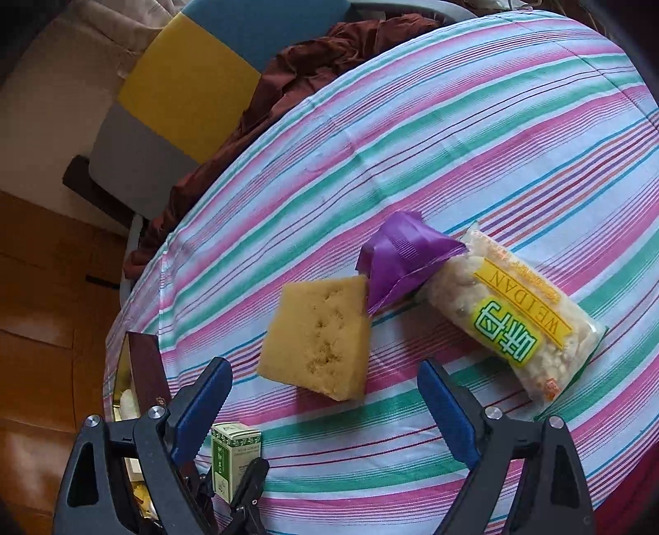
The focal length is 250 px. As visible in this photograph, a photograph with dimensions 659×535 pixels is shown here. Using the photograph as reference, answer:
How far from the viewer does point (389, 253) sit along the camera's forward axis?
0.387 feet

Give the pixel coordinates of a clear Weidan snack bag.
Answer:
(514, 320)

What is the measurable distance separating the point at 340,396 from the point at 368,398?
1.23 inches

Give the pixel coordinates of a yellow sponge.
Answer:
(319, 335)

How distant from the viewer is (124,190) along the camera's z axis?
2.415 ft

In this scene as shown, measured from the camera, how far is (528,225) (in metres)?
0.11

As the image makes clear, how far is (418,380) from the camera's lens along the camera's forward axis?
108 millimetres

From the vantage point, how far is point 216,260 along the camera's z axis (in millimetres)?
270

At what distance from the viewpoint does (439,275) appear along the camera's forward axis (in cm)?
12.0

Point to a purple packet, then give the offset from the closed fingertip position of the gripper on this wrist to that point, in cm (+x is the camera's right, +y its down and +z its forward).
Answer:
(401, 260), offset (3.5, -4.9, -1.4)

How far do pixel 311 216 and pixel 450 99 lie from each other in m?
0.17

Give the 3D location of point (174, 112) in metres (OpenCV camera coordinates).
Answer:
(-0.483, -0.566, 0.565)

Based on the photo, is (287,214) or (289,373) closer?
(289,373)

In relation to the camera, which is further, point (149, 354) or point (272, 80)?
point (272, 80)

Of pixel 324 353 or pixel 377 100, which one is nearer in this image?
pixel 324 353

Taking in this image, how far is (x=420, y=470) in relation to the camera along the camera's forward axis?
11.0 centimetres

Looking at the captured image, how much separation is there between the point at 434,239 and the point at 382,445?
12.0cm

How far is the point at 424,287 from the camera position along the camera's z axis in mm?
125

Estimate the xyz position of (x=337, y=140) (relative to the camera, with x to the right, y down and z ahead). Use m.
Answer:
(0.012, -0.139, 0.212)

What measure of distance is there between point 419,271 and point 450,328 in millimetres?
40
